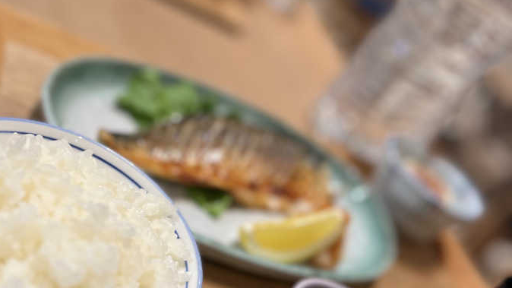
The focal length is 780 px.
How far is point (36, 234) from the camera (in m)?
0.323
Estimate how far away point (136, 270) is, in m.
0.333
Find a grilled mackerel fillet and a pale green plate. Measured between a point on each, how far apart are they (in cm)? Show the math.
Grilled mackerel fillet: pixel (229, 162), depth ≈ 51.7 cm
Pale green plate: pixel (217, 238), depth ≈ 48.1 cm
Difference across the image ≈ 4.8 cm
Depth difference = 51.7 - 48.1 = 3.6 cm
Total distance = √(difference across the image² + depth difference²) = √(4.8² + 3.6²) = 6.0 cm
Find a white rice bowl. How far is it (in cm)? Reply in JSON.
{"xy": [51, 245], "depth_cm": 31.8}
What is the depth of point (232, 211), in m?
0.512
